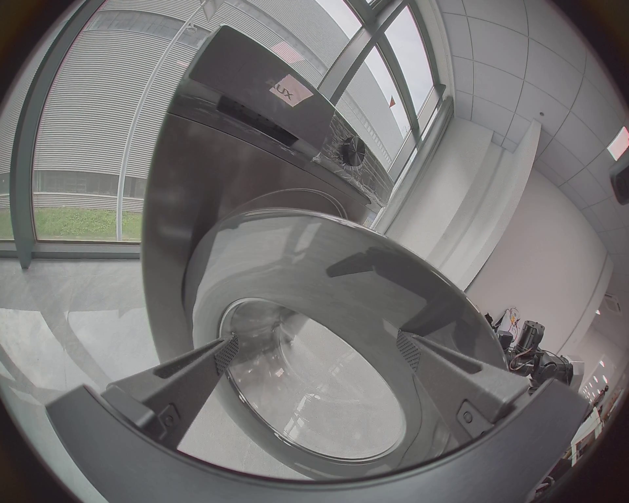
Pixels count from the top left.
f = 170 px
> Based on this photo, what's the distance between the surface at <275, 135> and the surface at <415, 191>? Answer in millimetres. Format: JSON
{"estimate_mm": 2678}
> depth check: the surface at <415, 191> vs the surface at <313, 132>, which is farther
Format: JSON
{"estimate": "surface at <415, 191>"}
> How far is the surface at <288, 172> from me, looking through this camera? Answer in millimetres. Format: JSON
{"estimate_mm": 251}
> quick q: the surface at <275, 135> farther from cam than the surface at <179, 325>? Format: JSON
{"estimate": false}
> the surface at <315, 196> vs the surface at <223, 169>, which is further away
Format: JSON
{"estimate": "surface at <315, 196>"}
> What is the true 3D distance from the surface at <288, 172> to the surface at <179, 325>? Answer in millimetres. Format: JSON
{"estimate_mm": 366}
